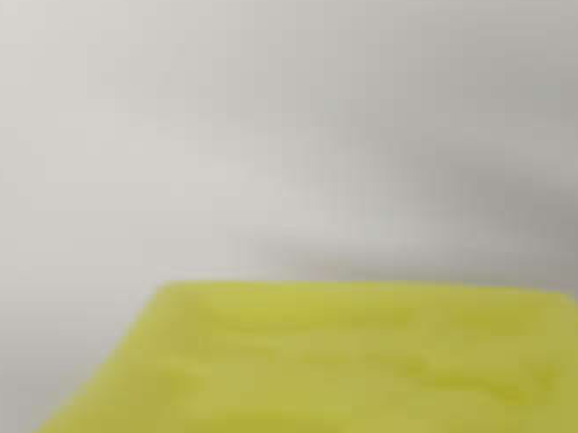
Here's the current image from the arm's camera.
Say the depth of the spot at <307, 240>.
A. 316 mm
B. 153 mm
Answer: B
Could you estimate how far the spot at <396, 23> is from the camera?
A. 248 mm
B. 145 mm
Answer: B
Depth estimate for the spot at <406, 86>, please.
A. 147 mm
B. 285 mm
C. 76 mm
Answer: A
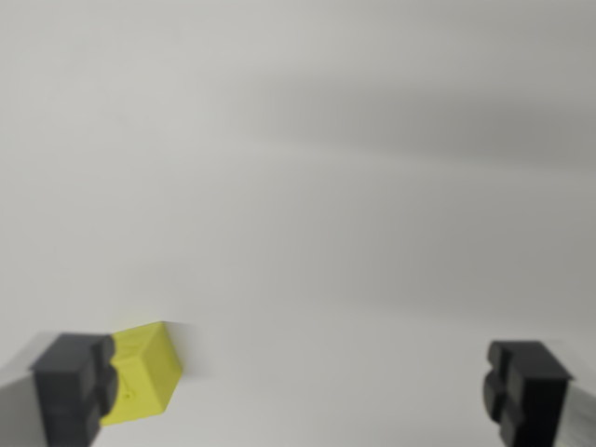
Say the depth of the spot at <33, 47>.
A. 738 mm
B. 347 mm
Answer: B
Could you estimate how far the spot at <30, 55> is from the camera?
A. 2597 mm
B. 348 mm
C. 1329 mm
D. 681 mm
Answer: B
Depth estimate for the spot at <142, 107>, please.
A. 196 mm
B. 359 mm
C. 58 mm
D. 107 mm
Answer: B
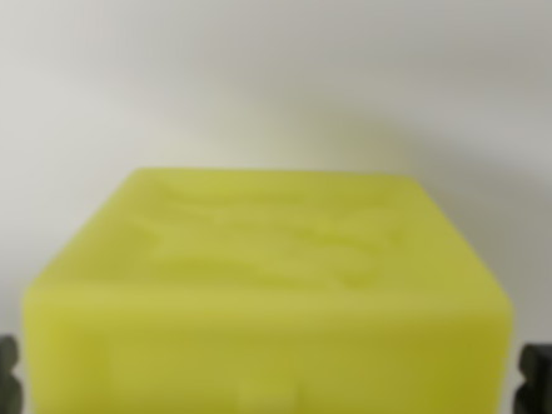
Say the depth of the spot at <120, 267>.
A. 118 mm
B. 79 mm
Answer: B
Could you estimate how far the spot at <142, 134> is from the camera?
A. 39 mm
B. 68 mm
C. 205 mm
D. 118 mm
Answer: D
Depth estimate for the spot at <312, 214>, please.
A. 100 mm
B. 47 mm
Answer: A
